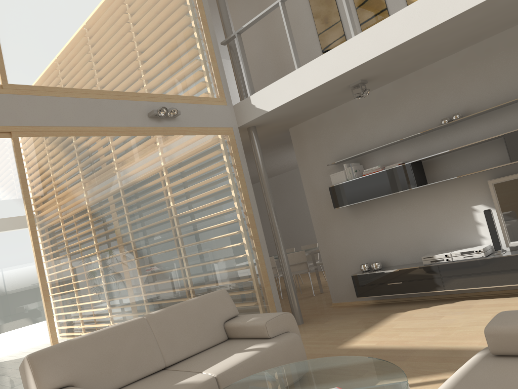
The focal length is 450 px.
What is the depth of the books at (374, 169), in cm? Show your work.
Opposite edges: (363, 173), (385, 167)
True size ≈ 28.7 cm
Size in the image = √((385 − 363)² + (173 − 167)²) = 23 px
Distance from the camera = focal length × true size / size in the image = 450 × 28.7 / 23 = 561.5 cm
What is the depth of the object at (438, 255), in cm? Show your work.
Opposite edges: (421, 258), (452, 255)
True size ≈ 35.4 cm
Size in the image = √((452 − 421)² + (258 − 255)²) = 31 px
Distance from the camera = focal length × true size / size in the image = 450 × 35.4 / 31 = 513.9 cm
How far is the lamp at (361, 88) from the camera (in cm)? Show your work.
Opposite edges: (353, 95), (369, 89)
True size ≈ 20.3 cm
Size in the image = √((369 − 353)² + (95 − 89)²) = 17 px
Distance from the camera = focal length × true size / size in the image = 450 × 20.3 / 17 = 537.4 cm
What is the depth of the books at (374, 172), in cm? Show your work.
Opposite edges: (362, 174), (382, 170)
True size ≈ 25.7 cm
Size in the image = √((382 − 362)² + (174 − 170)²) = 20 px
Distance from the camera = focal length × true size / size in the image = 450 × 25.7 / 20 = 578.2 cm
